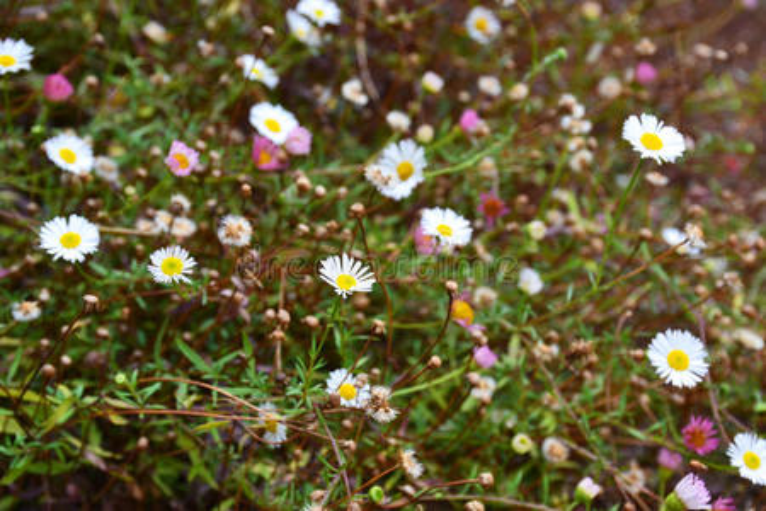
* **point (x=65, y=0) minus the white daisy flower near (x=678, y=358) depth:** 110 millimeters
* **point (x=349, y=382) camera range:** 342 millimeters
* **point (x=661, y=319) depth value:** 445 millimeters
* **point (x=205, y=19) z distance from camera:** 478 millimeters
